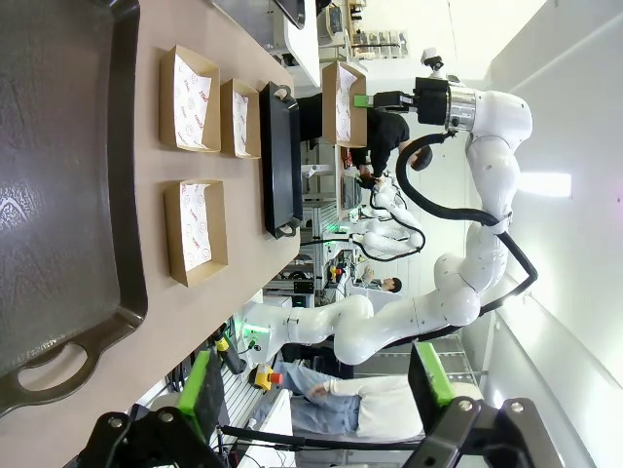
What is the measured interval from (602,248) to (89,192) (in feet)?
9.62

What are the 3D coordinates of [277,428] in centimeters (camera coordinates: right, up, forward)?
(-12.9, -73.7, 123.6)

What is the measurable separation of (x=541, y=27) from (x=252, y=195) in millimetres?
3554

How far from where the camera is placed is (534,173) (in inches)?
118.96

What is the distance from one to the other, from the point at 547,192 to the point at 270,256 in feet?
10.08

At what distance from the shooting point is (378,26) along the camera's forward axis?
4008 millimetres

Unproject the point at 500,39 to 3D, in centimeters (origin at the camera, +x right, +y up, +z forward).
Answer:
(240.8, 252.7, 351.3)

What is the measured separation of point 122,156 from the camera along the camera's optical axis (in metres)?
0.33

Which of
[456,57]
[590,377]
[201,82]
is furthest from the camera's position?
[456,57]

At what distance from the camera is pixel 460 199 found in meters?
4.36

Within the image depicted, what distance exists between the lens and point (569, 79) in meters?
2.23

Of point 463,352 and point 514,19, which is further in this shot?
point 463,352

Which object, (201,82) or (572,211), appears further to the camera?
(572,211)

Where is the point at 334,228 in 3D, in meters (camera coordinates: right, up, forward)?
(0.186, 0.082, 2.813)

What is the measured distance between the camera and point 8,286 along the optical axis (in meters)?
0.21

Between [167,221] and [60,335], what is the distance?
0.22 meters

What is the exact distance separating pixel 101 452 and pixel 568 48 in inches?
138.39

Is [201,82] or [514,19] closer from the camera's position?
[201,82]

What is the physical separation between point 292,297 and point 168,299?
229.6 centimetres

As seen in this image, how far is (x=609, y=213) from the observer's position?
74.60 inches

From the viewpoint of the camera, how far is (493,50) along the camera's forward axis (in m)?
3.66

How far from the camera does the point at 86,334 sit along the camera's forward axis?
0.29 meters

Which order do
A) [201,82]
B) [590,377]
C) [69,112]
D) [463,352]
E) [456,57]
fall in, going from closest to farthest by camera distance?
[69,112] → [201,82] → [590,377] → [456,57] → [463,352]
